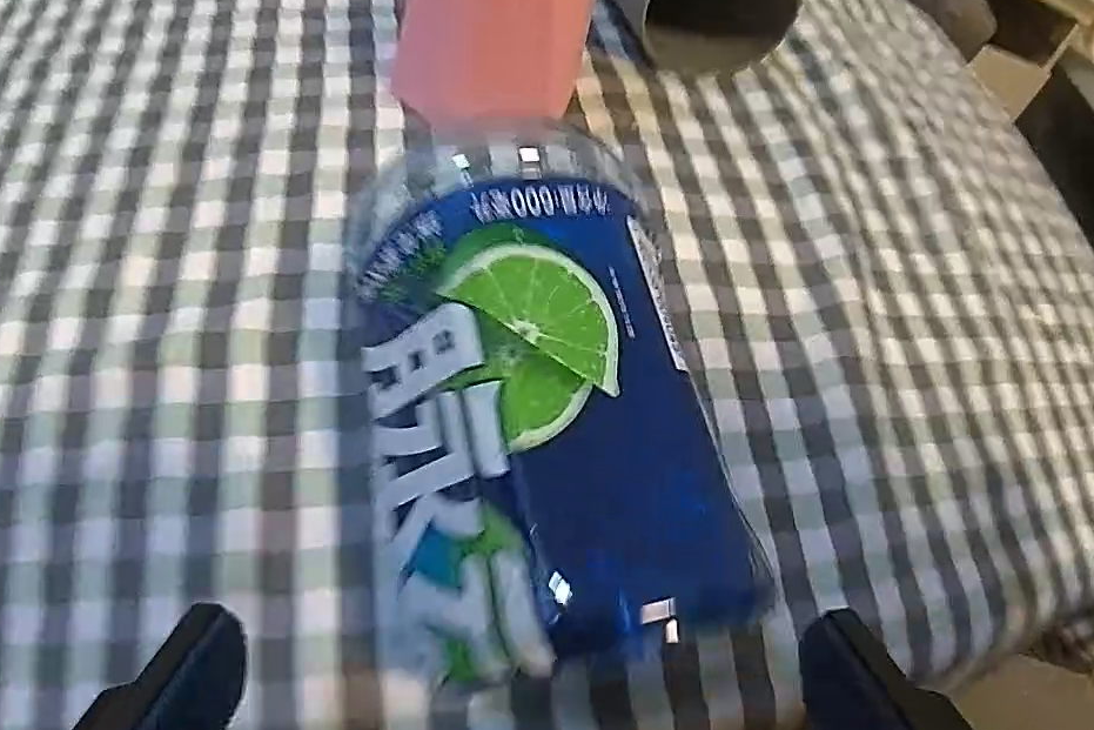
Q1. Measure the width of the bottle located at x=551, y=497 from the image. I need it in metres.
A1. 0.057 m.

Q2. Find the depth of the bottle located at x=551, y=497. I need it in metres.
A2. 0.109 m.

